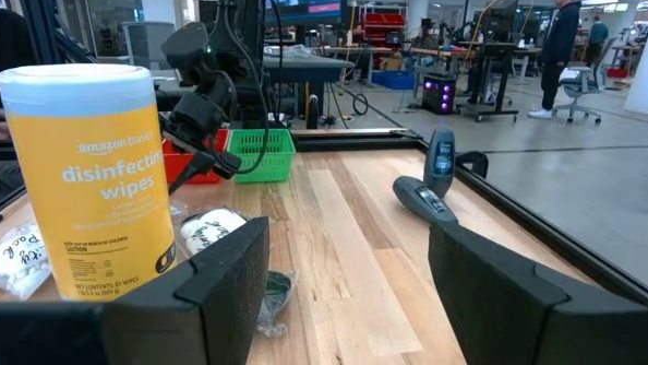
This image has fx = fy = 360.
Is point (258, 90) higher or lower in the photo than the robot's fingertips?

higher

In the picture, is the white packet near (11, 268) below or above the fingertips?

below

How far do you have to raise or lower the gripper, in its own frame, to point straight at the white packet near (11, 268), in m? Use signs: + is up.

-0.151

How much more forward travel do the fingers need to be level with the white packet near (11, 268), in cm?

18.7

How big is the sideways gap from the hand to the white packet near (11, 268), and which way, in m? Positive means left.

0.304

